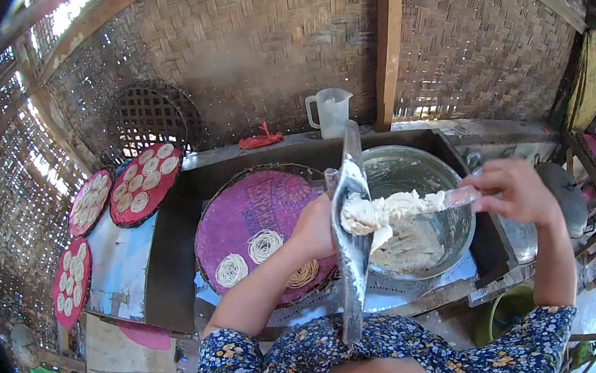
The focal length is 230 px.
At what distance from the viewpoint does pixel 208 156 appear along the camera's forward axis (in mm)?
918

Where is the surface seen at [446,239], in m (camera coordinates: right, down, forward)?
(0.455, 0.166, 0.594)

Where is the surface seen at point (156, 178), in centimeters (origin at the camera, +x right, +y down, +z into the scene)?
(-46.4, -2.8, 64.8)

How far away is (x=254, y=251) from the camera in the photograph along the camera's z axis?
503 mm

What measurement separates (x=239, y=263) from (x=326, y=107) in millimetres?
594

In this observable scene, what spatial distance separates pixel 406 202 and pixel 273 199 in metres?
0.386

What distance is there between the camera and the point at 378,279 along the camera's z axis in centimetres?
59.8

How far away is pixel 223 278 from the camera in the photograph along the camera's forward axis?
0.469m

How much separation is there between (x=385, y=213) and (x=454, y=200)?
0.095 meters

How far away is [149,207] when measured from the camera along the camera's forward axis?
0.582 metres

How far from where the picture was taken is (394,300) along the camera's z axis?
1.815ft

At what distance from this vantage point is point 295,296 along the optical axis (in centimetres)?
42.7

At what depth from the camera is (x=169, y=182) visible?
24.66 inches

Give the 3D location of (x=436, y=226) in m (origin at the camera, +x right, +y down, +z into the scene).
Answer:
(0.455, 0.132, 0.658)

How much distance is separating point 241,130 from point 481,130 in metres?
1.051

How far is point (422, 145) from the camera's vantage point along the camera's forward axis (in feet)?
2.460

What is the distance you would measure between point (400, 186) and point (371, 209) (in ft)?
1.942

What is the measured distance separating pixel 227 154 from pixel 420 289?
0.849 meters
